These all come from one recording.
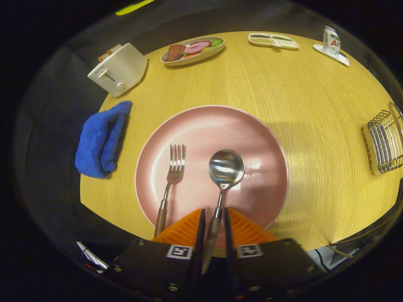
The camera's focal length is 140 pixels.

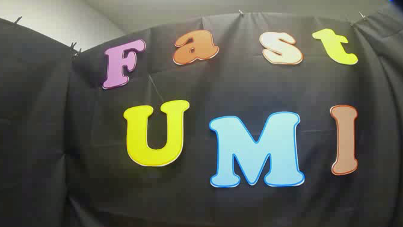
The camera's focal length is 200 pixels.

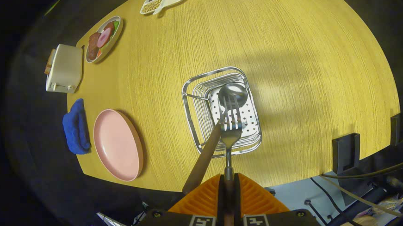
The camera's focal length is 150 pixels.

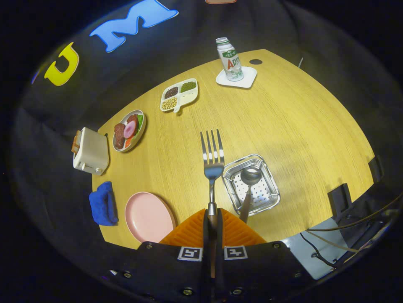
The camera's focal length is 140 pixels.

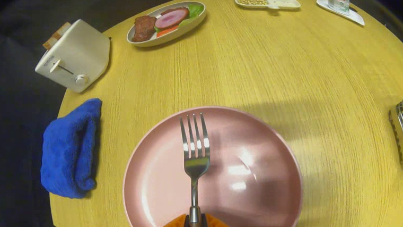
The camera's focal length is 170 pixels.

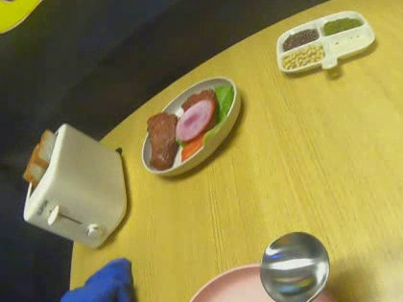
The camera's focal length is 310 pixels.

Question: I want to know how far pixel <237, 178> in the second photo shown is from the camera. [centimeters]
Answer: 63.3 centimetres

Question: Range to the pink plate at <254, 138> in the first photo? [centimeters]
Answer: 16.2 centimetres

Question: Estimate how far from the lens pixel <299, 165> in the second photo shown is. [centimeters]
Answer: 61.0 centimetres

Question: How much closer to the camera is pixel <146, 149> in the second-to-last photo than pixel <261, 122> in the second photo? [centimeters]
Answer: 45.6 centimetres

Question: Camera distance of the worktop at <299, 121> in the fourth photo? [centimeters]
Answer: 28.0 centimetres

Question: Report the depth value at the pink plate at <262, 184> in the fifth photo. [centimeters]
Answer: 15.0 centimetres

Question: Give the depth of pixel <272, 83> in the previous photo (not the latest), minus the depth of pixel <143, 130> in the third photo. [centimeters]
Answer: -10.9 centimetres

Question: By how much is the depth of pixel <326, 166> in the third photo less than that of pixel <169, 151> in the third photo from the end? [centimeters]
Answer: 23.2 centimetres

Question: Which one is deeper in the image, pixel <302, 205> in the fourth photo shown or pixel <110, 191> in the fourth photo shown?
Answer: pixel <110, 191> in the fourth photo shown

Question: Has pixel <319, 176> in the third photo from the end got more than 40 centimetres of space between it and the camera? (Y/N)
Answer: N

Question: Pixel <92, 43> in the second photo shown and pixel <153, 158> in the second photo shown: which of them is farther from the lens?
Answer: pixel <92, 43> in the second photo shown

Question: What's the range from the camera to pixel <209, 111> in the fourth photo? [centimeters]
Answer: 41.2 centimetres

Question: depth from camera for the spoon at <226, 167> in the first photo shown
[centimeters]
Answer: 15.9 centimetres

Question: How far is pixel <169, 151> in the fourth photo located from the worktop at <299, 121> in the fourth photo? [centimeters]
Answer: 37.8 centimetres

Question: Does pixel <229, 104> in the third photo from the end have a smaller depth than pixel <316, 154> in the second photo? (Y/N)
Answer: Y

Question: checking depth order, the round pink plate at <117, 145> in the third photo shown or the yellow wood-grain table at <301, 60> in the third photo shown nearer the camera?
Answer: the yellow wood-grain table

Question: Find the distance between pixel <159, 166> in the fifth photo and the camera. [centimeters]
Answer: 19.5 centimetres

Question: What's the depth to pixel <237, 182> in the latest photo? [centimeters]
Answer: 39.3 centimetres

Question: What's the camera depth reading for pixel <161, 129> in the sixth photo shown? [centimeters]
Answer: 55.0 centimetres

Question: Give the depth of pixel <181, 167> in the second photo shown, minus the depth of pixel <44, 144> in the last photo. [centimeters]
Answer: 16.6 centimetres

